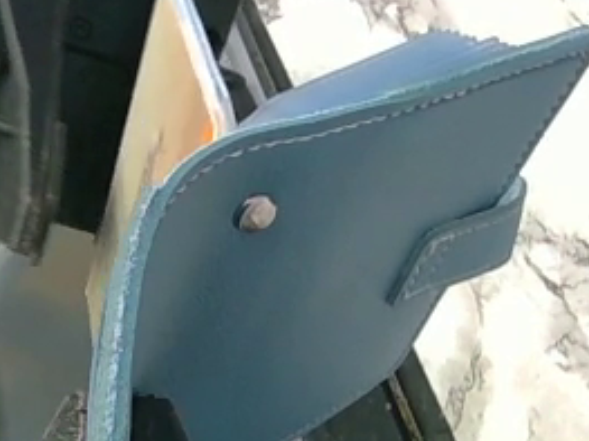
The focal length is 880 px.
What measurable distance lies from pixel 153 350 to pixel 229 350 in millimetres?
18

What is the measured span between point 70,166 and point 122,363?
0.147 meters

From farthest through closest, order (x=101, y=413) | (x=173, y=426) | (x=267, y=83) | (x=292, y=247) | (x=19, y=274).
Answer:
1. (x=19, y=274)
2. (x=267, y=83)
3. (x=292, y=247)
4. (x=173, y=426)
5. (x=101, y=413)

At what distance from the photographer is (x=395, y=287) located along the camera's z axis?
0.171 meters

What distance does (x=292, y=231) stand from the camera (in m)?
0.143

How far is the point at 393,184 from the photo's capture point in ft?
0.490

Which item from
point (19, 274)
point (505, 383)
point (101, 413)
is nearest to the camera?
point (101, 413)

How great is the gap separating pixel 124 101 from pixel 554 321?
9.92 inches

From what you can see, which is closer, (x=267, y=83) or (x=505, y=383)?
(x=505, y=383)

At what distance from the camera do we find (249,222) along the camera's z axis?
0.442 feet

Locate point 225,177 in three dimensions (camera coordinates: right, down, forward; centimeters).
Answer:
(-1.0, -0.6, 12.5)

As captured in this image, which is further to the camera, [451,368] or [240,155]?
[451,368]

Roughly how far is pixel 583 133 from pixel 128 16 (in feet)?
0.901

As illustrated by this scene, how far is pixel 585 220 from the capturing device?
1.409ft

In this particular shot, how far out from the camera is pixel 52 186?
0.608 ft

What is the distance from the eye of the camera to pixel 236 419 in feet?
0.552

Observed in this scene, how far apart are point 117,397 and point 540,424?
0.336 m

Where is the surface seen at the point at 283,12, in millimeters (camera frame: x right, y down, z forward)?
(-11, -165, 725)

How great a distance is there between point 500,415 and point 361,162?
30.7cm

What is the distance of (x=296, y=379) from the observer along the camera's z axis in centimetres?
17.2

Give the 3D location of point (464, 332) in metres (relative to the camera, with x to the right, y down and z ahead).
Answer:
(0.084, 0.057, 0.455)

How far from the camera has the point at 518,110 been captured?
0.510ft
